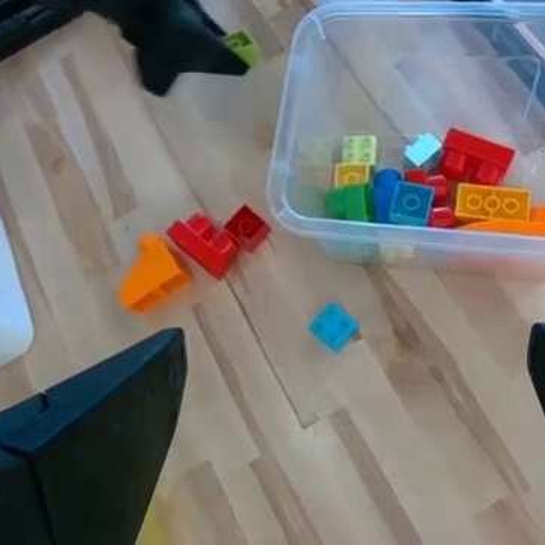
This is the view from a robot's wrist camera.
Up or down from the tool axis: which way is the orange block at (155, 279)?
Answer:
down
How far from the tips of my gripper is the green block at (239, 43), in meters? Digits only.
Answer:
0.420
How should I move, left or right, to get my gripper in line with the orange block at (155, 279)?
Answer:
left
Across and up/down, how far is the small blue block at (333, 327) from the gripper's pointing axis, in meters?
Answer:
left by 0.001; down by 0.144
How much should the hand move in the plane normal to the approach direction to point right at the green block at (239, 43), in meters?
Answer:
left by 0.087; up by 0.094
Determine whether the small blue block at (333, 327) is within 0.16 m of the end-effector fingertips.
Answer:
No.
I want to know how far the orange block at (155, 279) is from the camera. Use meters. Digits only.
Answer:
0.464
